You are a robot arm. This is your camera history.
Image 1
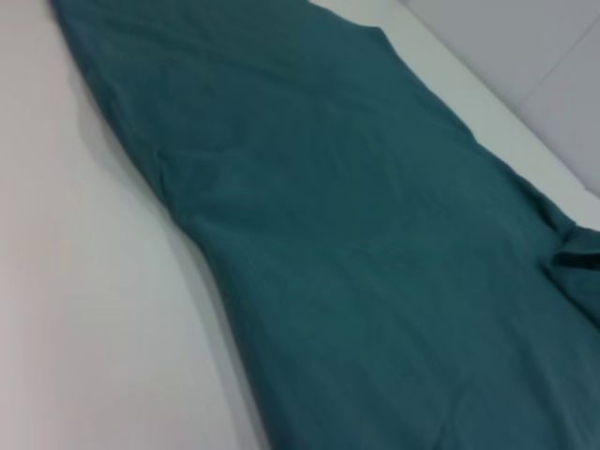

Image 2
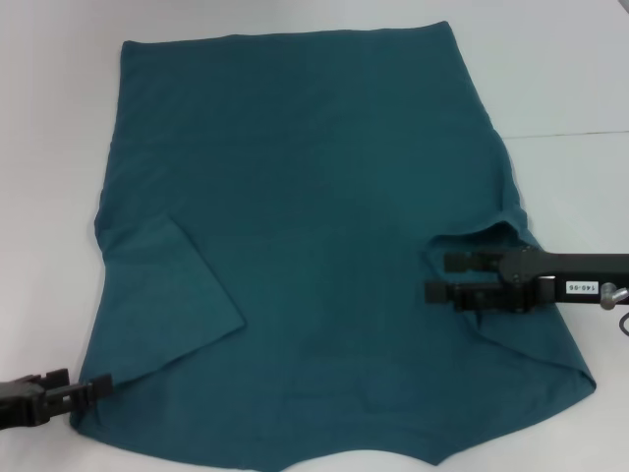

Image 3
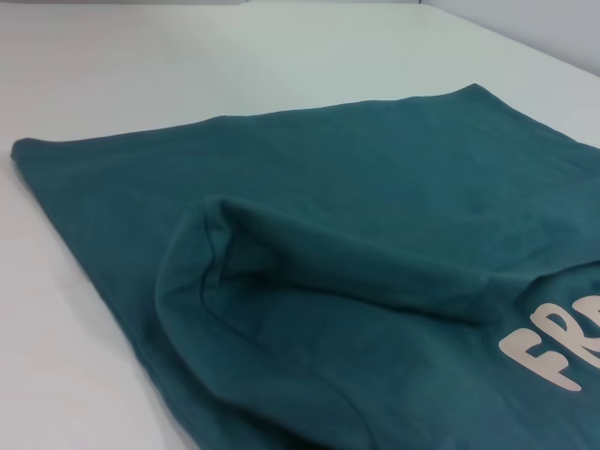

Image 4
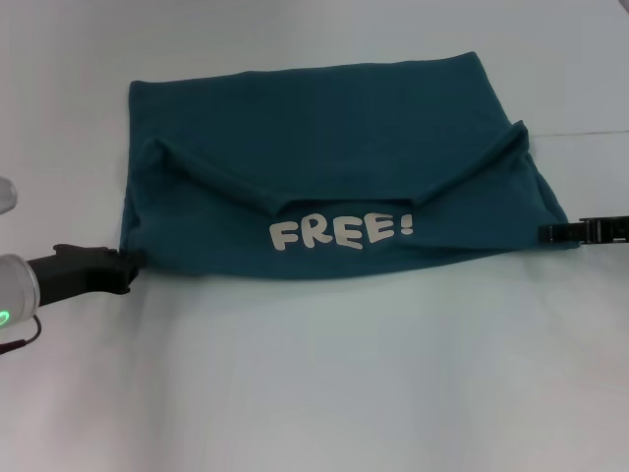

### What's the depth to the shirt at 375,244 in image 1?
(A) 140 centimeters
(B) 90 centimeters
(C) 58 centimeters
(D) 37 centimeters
(D) 37 centimeters

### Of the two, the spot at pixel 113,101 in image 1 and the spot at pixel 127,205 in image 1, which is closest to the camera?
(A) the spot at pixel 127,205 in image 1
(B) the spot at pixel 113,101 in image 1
(A) the spot at pixel 127,205 in image 1

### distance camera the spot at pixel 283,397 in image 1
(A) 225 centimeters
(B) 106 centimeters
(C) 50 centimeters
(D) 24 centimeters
(D) 24 centimeters

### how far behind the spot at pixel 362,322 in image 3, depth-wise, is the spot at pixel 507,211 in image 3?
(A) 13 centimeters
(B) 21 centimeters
(A) 13 centimeters

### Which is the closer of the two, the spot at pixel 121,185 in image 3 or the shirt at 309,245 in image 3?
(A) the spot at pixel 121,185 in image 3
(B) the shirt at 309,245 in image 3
(B) the shirt at 309,245 in image 3

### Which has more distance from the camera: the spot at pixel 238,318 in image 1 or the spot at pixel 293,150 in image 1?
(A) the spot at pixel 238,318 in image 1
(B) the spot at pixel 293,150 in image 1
(B) the spot at pixel 293,150 in image 1

